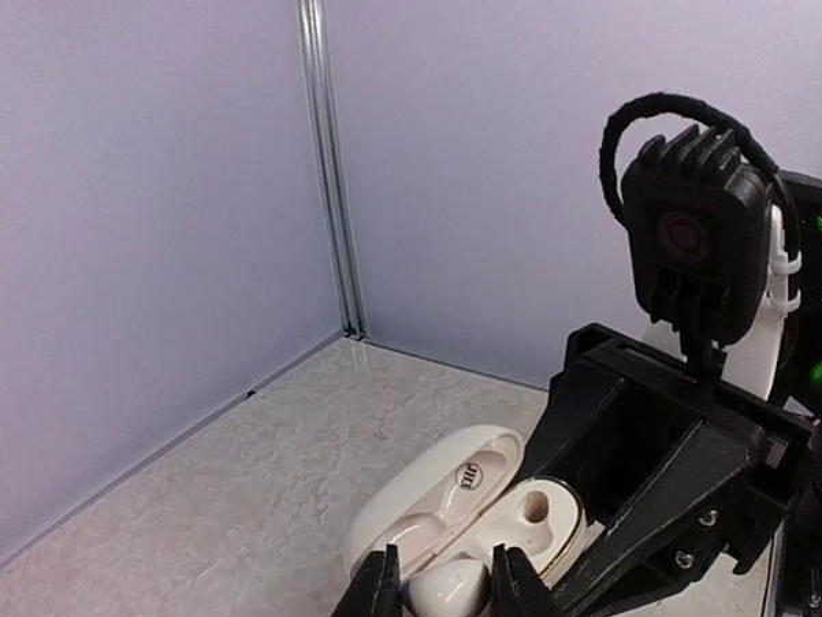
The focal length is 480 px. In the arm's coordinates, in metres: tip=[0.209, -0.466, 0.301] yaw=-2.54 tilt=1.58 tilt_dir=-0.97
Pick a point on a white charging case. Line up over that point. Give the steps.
White charging case: at (447, 509)
Spot straight below the gripper: (445, 573)
Offset right in the picture: about 0.002 m
Offset up in the picture: about 0.017 m
Picture right, in the arm's axes = (cos(yaw), sin(yaw)) = (cos(-2.54), sin(-2.54)) = (-0.824, -0.566)
Picture up, in the arm's axes = (-sin(yaw), cos(yaw)) = (0.566, -0.824)
Move = offset right * picture right + offset up * picture up = 0.002 * (-0.824, -0.566) + 0.017 * (0.566, -0.824) = (0.008, -0.015) m
Target = tip + move = (0.209, -0.466) + (0.008, -0.015) = (0.217, -0.481) m
Length of the move = sqrt(0.008^2 + (-0.015)^2) = 0.017 m
Lined up before the move (within 0.02 m)? 0.017 < 0.02, so yes
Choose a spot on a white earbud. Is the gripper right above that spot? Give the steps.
White earbud: at (445, 595)
Spot straight below the gripper: (445, 573)
Offset right in the picture: about 0.000 m
Offset up in the picture: about -0.005 m
Picture right, in the arm's axes = (cos(yaw), sin(yaw)) = (cos(-2.54), sin(-2.54)) = (-0.824, -0.566)
Picture up, in the arm's axes = (-sin(yaw), cos(yaw)) = (0.566, -0.824)
Move = offset right * picture right + offset up * picture up = 0.000 * (-0.824, -0.566) + (-0.005) * (0.566, -0.824) = (-0.003, 0.004) m
Target = tip + move = (0.209, -0.466) + (-0.003, 0.004) = (0.206, -0.462) m
Length of the move = sqrt((-0.003)^2 + 0.004^2) = 0.005 m
Lined up (within 0.02 m)? 0.005 < 0.02, so yes
